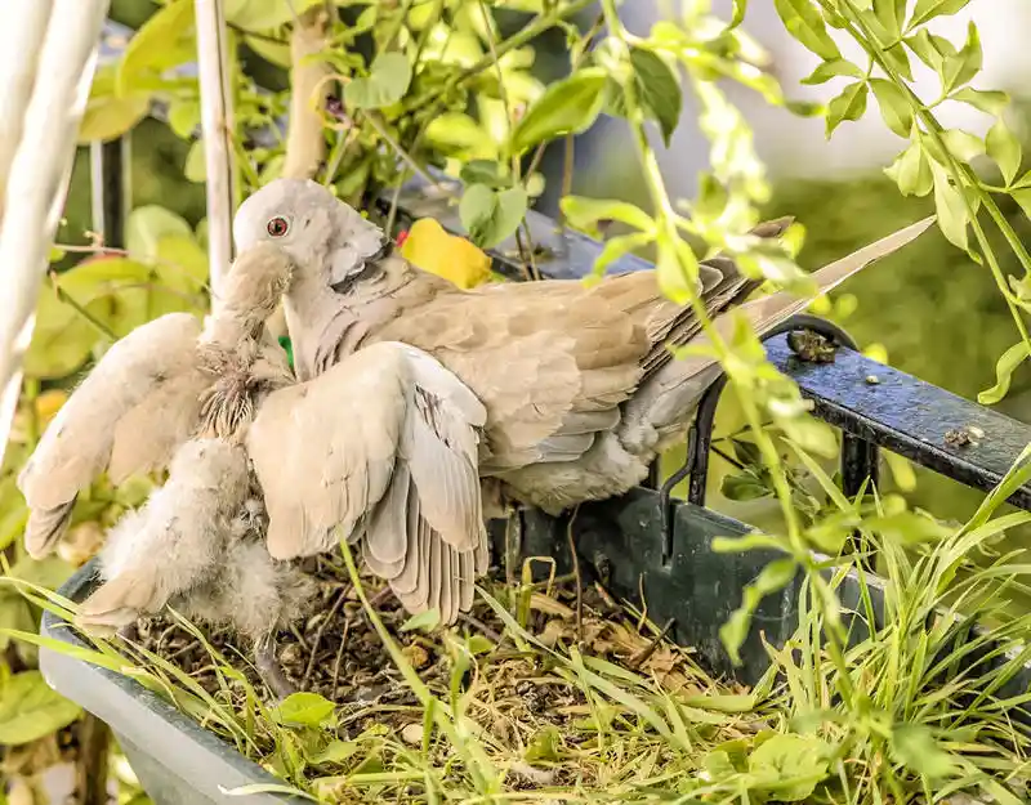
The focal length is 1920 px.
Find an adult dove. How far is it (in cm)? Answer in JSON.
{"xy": [522, 339], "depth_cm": 73.8}
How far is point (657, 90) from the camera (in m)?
0.53
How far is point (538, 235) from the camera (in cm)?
90.6
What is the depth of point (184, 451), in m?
0.70
